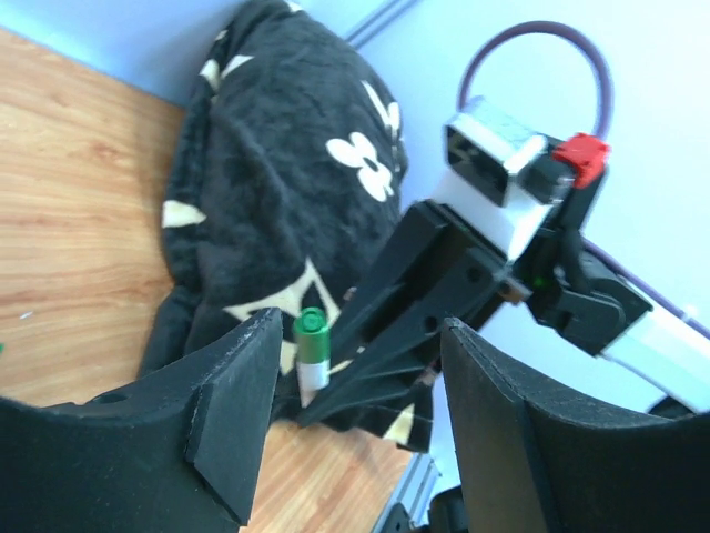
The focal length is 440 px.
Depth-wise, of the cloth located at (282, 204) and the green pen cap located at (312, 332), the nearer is the green pen cap.
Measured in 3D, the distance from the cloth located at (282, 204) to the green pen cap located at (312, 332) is 33 centimeters.
